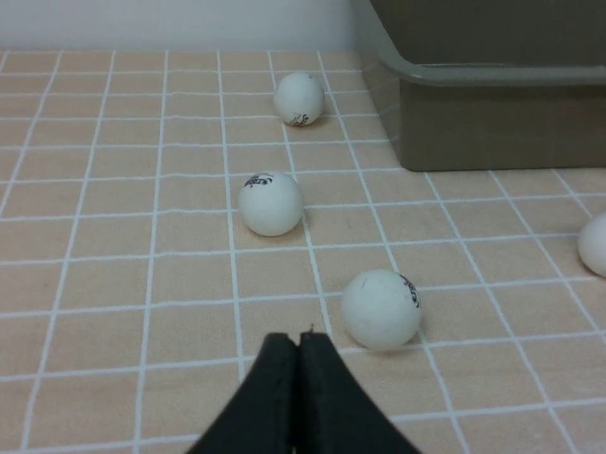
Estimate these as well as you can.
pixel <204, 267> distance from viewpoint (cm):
32.8
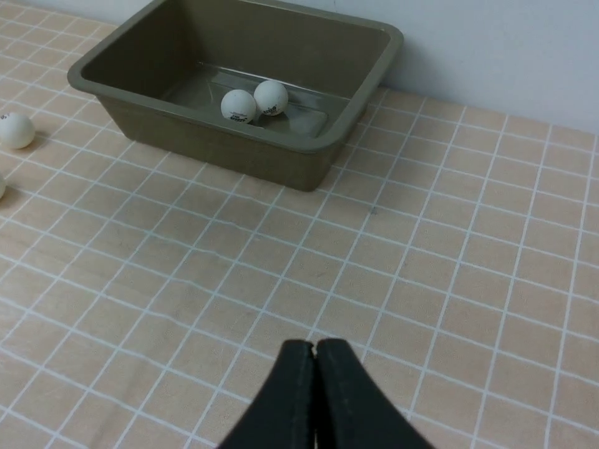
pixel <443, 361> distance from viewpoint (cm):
45.4
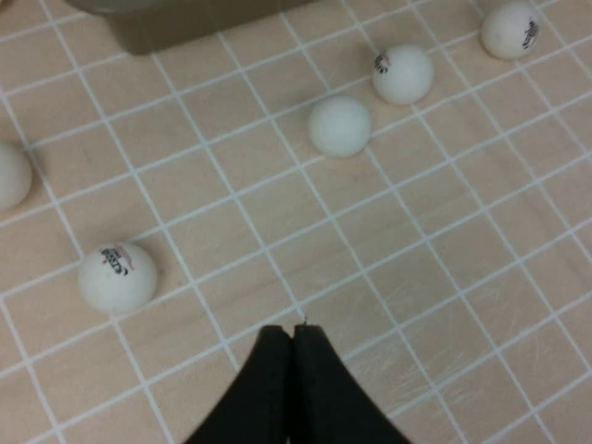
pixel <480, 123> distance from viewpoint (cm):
39.4
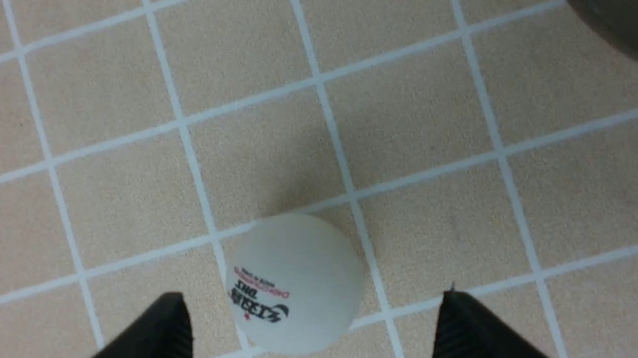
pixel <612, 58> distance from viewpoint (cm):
18.7
